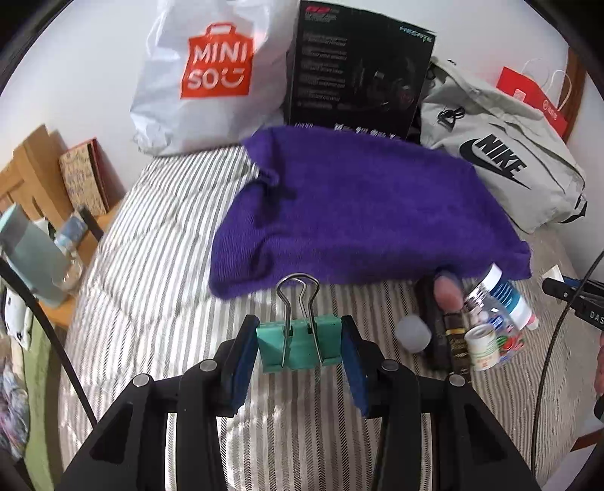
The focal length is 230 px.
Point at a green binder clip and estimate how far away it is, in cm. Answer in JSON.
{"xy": [305, 343], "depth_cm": 10.6}
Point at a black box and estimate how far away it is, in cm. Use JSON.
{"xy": [359, 68], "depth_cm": 24.2}
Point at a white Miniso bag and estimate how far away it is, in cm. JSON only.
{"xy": [212, 81], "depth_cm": 19.7}
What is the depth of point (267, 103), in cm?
26.7
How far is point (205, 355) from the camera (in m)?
0.15
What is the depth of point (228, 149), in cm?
30.2
